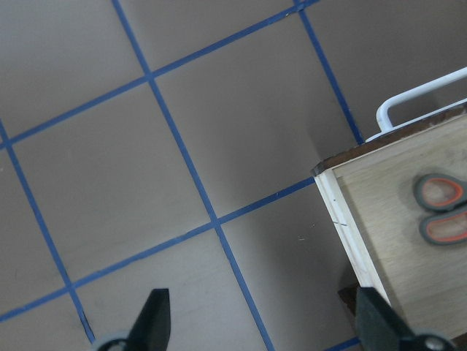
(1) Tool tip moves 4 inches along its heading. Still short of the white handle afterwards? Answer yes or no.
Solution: yes
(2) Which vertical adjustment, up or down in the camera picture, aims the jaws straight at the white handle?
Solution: up
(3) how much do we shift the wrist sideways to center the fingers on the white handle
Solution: 5.6 inches to the right
